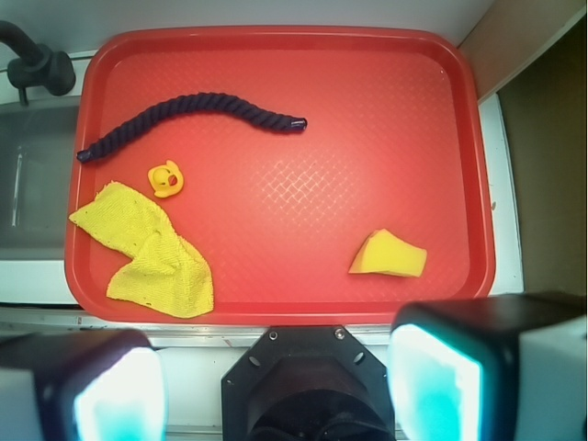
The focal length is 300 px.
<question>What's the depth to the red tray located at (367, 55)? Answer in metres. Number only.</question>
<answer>0.333</answer>
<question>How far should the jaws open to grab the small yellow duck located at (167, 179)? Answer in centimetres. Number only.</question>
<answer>3.2</answer>
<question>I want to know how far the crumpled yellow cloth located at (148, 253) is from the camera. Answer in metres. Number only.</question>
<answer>0.271</answer>
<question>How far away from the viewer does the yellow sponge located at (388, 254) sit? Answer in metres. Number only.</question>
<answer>0.286</answer>
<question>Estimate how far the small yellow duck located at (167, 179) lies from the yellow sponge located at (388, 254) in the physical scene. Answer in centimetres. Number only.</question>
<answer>22.6</answer>
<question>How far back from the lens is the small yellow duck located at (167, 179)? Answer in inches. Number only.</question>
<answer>11.7</answer>
